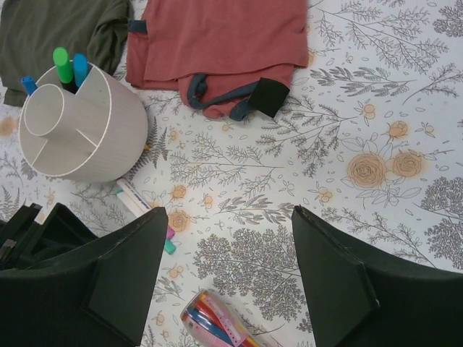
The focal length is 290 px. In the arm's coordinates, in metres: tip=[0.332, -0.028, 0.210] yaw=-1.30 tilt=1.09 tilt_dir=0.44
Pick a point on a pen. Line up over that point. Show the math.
Pen: pixel (61, 61)
Where the gripper would land: (284, 223)
Gap right in the image ≈ -0.229 m
Gap up in the image ≈ 0.184 m
Image right, in the arm's axes = (cos(yaw), sin(yaw)) = (cos(-1.30), sin(-1.30)) = (0.267, -0.964)
Image up, in the arm's axes = (-sin(yaw), cos(yaw)) = (0.964, 0.267)
Move = gap right × image right + gap up × image up = -0.229 × (0.267, -0.964) + 0.184 × (0.964, 0.267) = (0.116, 0.270) m
Goal = tip + move = (0.332, -0.028) + (0.116, 0.270) = (0.448, 0.242) m
Distance to move = √(0.116² + 0.270²) = 0.294 m
Lined up before moving (within 0.02 m)? 0.294 ≥ 0.02, so no
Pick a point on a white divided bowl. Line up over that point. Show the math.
White divided bowl: pixel (85, 136)
Where the gripper would land: (284, 223)
Gap right in the image ≈ -0.212 m
Gap up in the image ≈ 0.099 m
Image right, in the arm's axes = (cos(yaw), sin(yaw)) = (cos(-1.30), sin(-1.30)) = (0.267, -0.964)
Image up, in the arm's axes = (-sin(yaw), cos(yaw)) = (0.964, 0.267)
Move = gap right × image right + gap up × image up = -0.212 × (0.267, -0.964) + 0.099 × (0.964, 0.267) = (0.039, 0.231) m
Goal = tip + move = (0.332, -0.028) + (0.039, 0.231) = (0.371, 0.203) m
Distance to move = √(0.039² + 0.231²) = 0.234 m
Lined up before moving (within 0.02 m)? 0.234 ≥ 0.02, so no
